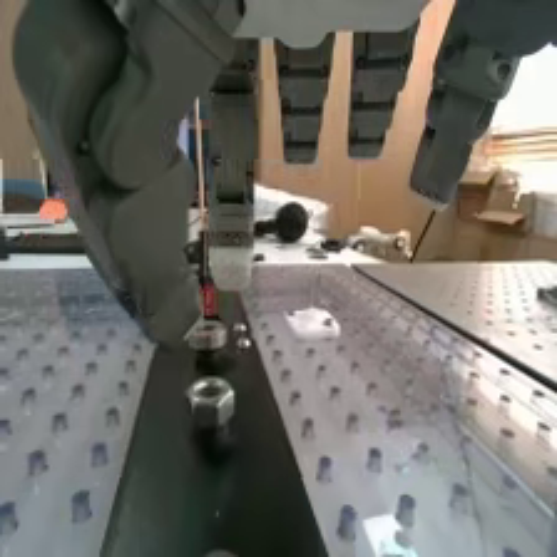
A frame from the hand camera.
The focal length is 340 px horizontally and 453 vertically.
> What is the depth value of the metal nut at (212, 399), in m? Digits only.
0.143
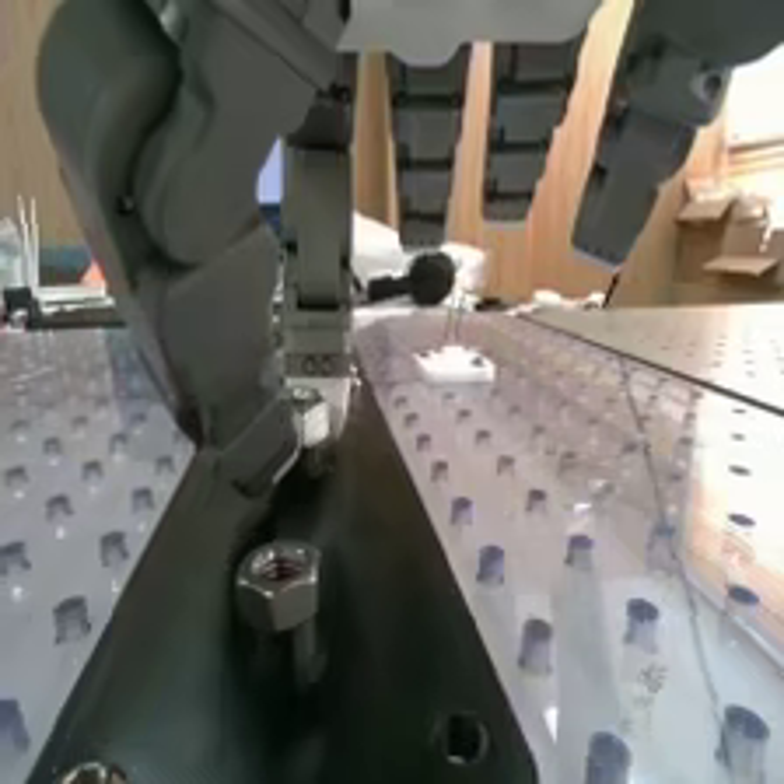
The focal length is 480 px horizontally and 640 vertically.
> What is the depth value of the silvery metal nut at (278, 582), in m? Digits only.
0.076
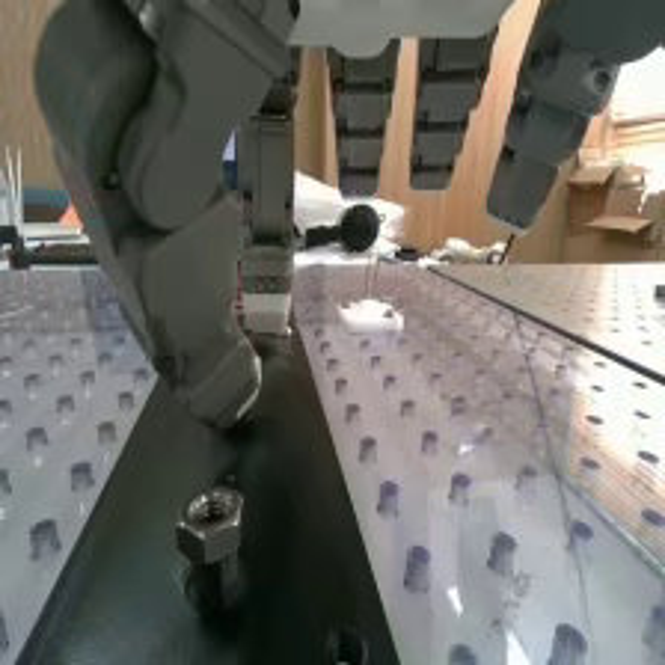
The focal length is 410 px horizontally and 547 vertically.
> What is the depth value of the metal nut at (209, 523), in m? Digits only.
0.084
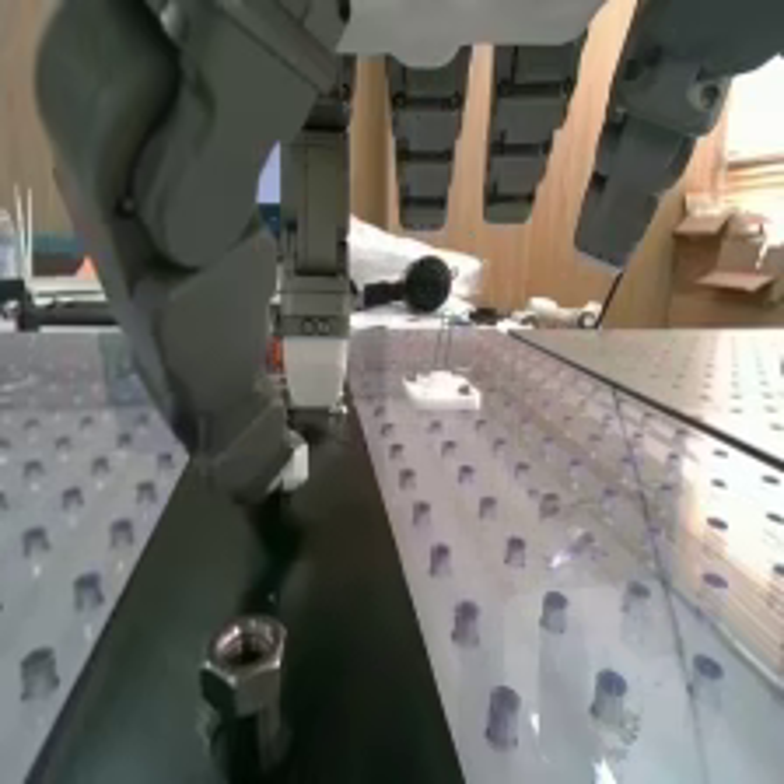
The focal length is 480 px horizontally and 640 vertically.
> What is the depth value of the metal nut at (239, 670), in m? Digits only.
0.076
